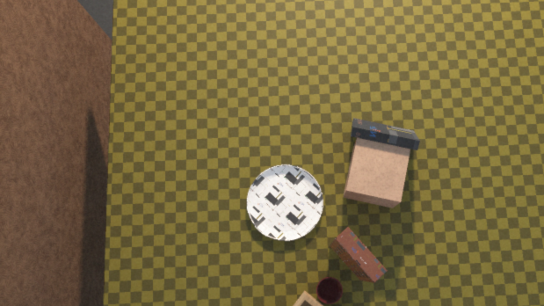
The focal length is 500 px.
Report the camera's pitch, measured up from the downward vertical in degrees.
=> About 14 deg
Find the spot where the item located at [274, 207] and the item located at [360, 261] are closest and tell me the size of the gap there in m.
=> About 0.048 metres
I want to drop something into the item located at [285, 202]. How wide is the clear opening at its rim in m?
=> About 0.156 metres
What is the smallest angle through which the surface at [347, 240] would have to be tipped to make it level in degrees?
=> About 0 deg
